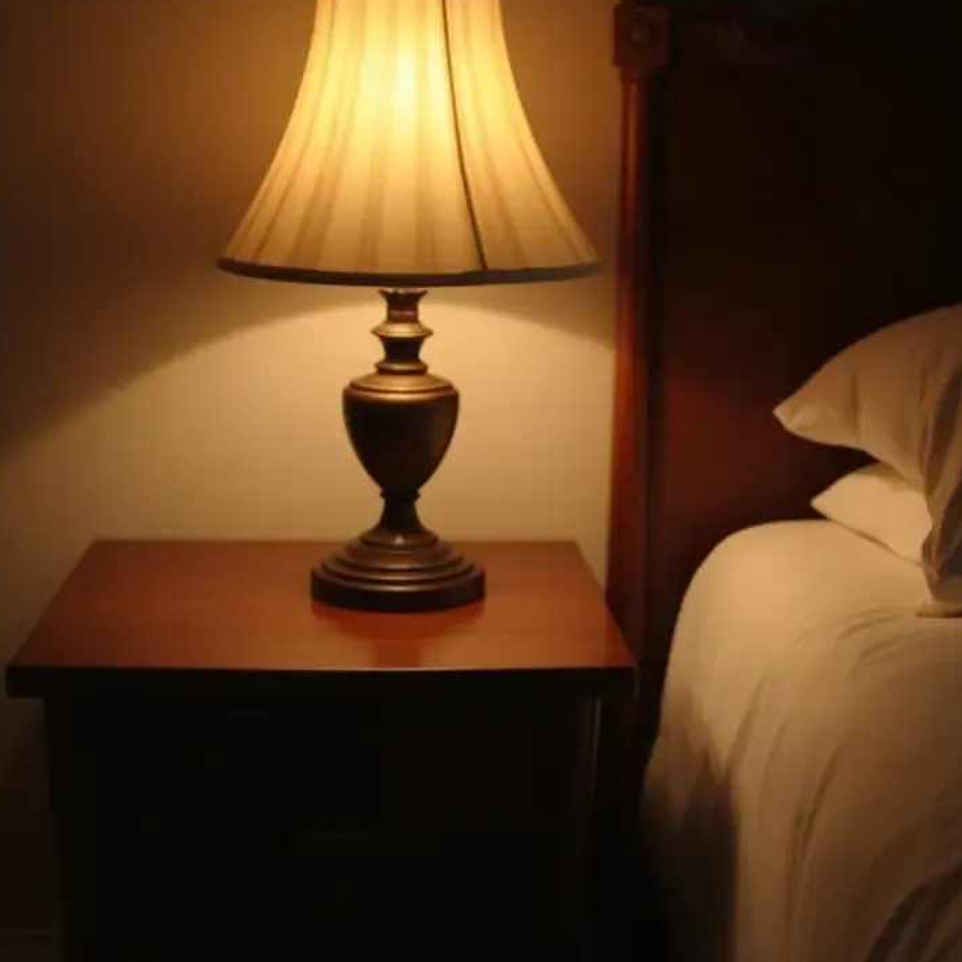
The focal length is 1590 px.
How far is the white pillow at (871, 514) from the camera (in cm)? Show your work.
Opposite edges: (812, 499), (921, 558)
Real size: about 11.6 cm
Size in the image = sqrt((921 - 812)^2 + (558 - 499)^2) = 124 px
Depth = focal length * real size / size in the image = 1590 * 11.6 / 124 = 148.7 cm
